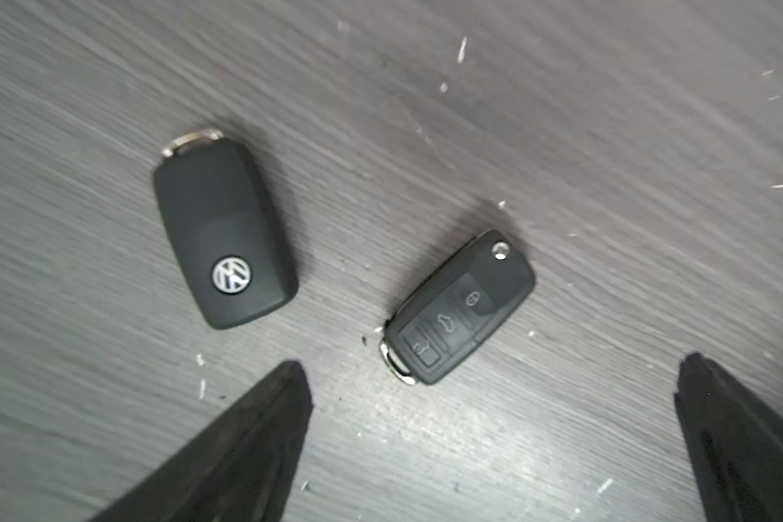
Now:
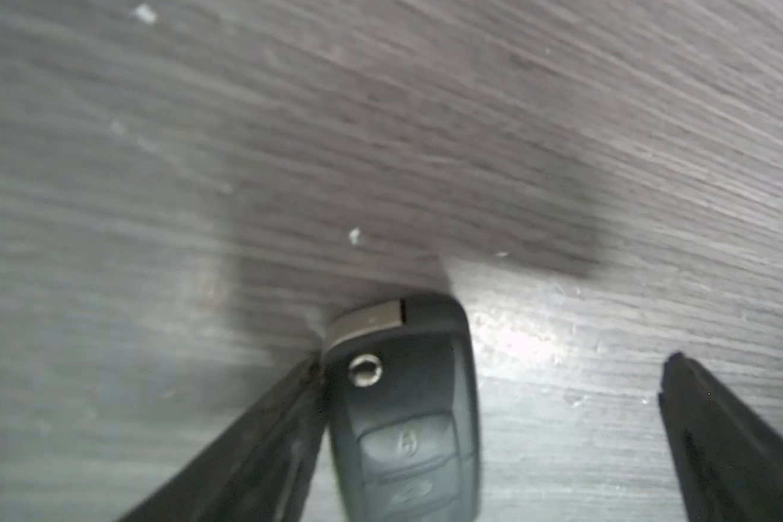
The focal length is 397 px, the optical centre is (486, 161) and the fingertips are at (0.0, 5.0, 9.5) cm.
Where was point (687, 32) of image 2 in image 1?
[680, 133]
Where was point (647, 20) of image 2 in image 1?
[657, 124]
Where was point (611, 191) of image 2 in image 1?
[634, 212]
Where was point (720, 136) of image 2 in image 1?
[699, 194]
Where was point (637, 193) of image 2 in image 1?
[650, 216]
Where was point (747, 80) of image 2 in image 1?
[714, 165]
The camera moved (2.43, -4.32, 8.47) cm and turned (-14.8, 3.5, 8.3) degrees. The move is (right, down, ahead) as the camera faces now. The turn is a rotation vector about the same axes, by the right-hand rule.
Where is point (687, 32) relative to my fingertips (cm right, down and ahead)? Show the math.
In image 1: (680, 133)
Lens distortion: small
Without the rotation = (680, 133) rotated by (14.8, -3.5, -8.3) degrees = (648, 0)
Shift in x = 648 - 687 = -39 px
Pixels from centre = 648 - 486 = 162 px
Depth = (focal length · move right - pixels from centre · move ahead) / shift = (397 · 2.43 - 162 · 8.47) / (-39) = (964.71 - 1372.14) / (-39) = -407.43 / (-39) = 10.4 cm
Right of the camera ≈ 5.2 cm
Down from the camera ≈ -3.1 cm
Offset = (right, down, depth) - fingertips = (5.2, -3.1, 10.4) - (0.0, 5.0, 9.5) = (5.2, -8.1, 0.9) cm
Between the fingers? no
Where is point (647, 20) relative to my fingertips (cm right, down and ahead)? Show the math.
In image 1: (657, 124)
Lens distortion: small, but non-square pixels can throw off triangulation
Estimated depth ≈ 9.7 cm
Right of the camera ≈ 3.9 cm
Down from the camera ≈ -3.2 cm
Offset = (right, down, depth) - fingertips = (3.9, -3.2, 9.7) - (0.0, 5.0, 9.5) = (3.9, -8.2, 0.2) cm
Between the fingers? no
